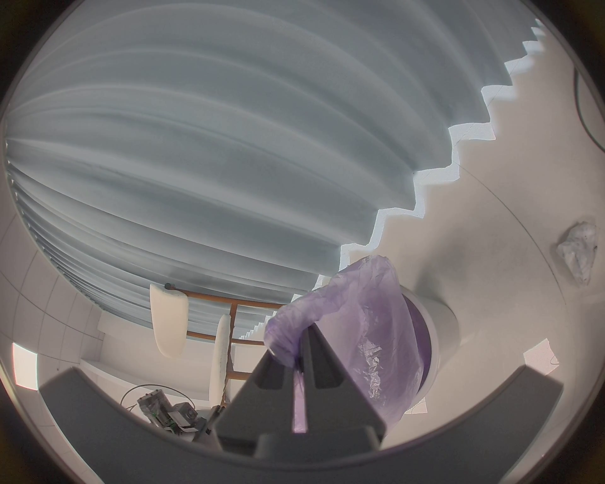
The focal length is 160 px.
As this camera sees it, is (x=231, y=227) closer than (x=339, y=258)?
Yes

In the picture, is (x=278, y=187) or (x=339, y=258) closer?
(x=278, y=187)

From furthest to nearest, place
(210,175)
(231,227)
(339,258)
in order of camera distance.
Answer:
(339,258), (231,227), (210,175)

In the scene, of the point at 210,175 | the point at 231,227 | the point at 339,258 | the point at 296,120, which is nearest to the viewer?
the point at 296,120

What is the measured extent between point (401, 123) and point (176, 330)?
1.178 metres

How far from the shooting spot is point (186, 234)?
459mm

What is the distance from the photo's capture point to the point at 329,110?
29.5cm

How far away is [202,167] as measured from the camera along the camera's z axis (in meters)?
0.344

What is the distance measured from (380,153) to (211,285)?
2.933 feet

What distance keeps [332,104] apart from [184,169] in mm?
382

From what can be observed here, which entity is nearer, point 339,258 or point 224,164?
point 224,164

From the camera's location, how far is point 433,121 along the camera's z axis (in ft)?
0.832

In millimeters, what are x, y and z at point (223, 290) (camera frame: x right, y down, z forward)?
(-419, 258, 800)

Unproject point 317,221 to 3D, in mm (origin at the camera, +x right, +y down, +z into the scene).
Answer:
(46, -65, 497)

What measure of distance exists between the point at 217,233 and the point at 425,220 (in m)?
0.648

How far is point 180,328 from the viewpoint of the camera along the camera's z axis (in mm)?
642

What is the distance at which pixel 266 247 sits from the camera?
575 mm

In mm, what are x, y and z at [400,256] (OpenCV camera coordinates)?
(309, 42, 461)

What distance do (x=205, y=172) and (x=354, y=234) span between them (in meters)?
0.493

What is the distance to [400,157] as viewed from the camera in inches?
15.49

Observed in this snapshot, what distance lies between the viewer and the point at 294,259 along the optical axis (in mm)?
623

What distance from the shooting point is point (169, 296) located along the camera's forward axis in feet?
1.698

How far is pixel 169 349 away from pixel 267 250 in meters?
0.781
